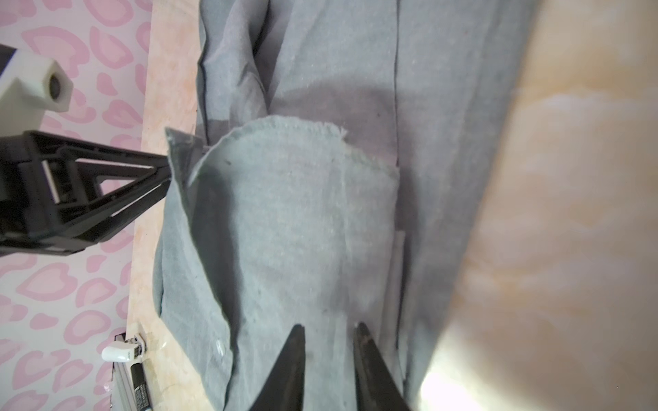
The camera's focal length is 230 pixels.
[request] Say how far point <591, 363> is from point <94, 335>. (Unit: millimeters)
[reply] That's roughly 796 millimeters.
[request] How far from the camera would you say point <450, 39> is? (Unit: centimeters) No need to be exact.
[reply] Depth: 10 centimeters.
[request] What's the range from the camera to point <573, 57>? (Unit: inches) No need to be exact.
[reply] Roughly 3 inches from the viewpoint.
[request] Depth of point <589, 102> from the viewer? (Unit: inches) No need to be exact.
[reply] Roughly 3 inches from the viewpoint.
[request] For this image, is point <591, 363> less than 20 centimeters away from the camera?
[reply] yes
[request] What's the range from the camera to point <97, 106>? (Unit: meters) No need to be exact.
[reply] Depth: 0.46 meters.
